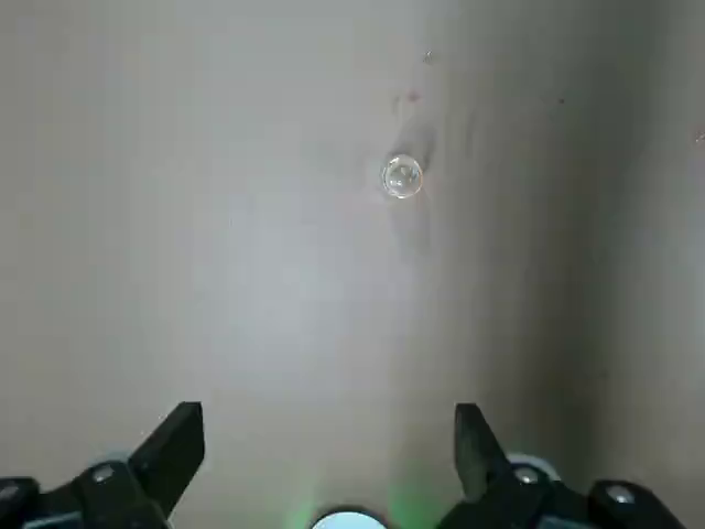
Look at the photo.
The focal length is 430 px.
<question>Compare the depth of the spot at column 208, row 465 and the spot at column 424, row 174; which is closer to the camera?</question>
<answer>the spot at column 424, row 174</answer>
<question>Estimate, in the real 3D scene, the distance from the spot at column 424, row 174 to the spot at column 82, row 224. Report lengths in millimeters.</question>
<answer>around 479 millimeters</answer>
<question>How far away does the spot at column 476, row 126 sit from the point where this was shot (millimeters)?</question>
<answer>around 546 millimeters</answer>
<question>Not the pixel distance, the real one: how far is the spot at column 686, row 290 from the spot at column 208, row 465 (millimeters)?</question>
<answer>around 740 millimeters</answer>
